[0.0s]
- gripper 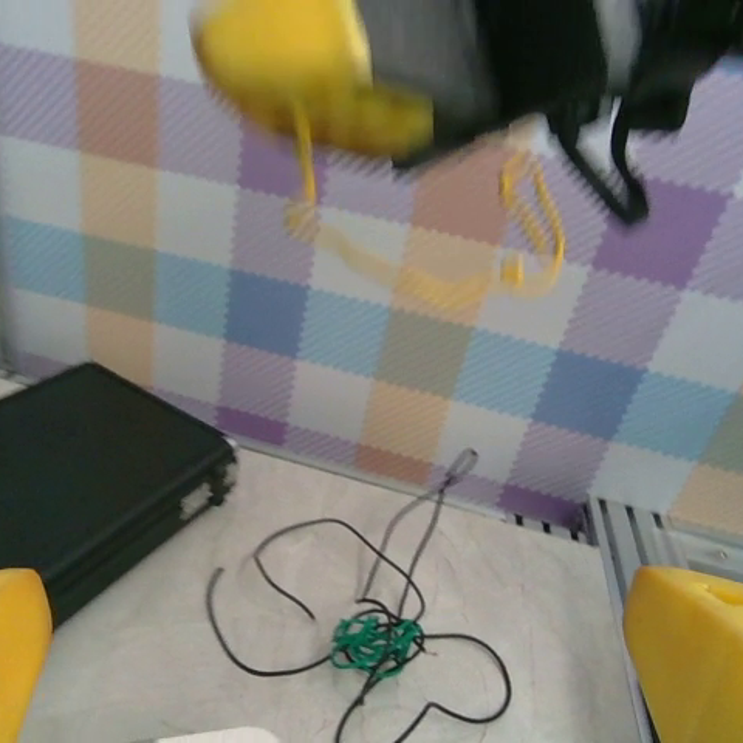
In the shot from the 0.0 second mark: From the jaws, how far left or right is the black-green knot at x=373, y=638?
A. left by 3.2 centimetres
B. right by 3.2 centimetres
B. right by 3.2 centimetres
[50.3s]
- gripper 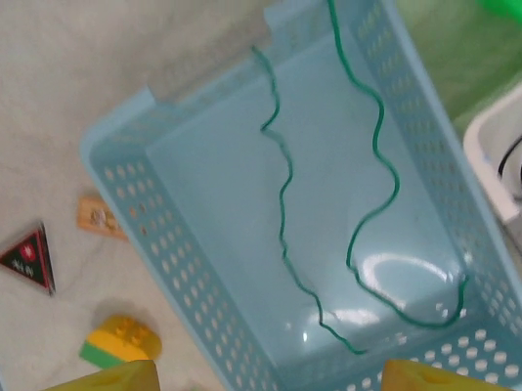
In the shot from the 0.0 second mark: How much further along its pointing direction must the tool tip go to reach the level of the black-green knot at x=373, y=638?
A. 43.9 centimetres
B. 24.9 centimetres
B. 24.9 centimetres
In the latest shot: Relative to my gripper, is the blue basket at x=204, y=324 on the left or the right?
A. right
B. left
B. left
